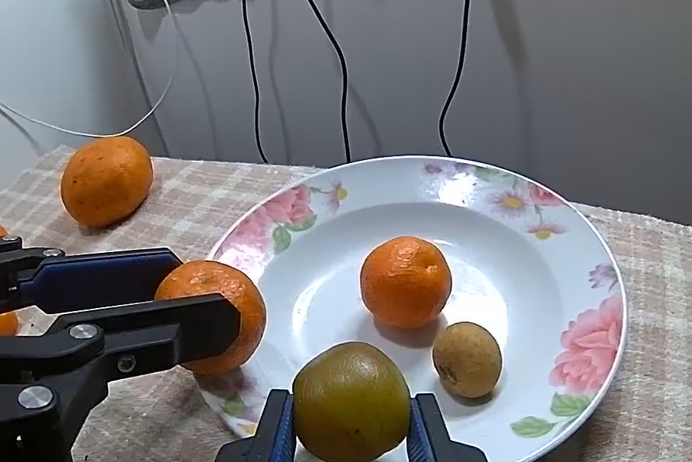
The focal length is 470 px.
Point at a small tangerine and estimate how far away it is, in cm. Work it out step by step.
Pixel: (405, 280)
Edges: (406, 235), (406, 334)
Apparent span = 334 - 235 = 99 px
Actual span ≈ 3.9 cm
Depth = focal length * actual span / apparent span = 470 * 3.9 / 99 = 18.5 cm
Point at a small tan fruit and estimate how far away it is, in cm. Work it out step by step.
Pixel: (467, 358)
Edges: (455, 322), (482, 402)
Apparent span = sqrt((482 - 455)^2 + (402 - 322)^2) = 84 px
Actual span ≈ 3.0 cm
Depth = focal length * actual span / apparent span = 470 * 3.0 / 84 = 16.8 cm
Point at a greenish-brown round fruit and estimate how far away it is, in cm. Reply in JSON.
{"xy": [353, 401], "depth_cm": 11.0}
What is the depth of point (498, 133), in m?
0.419
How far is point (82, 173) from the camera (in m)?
0.273
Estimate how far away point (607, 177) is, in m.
0.393
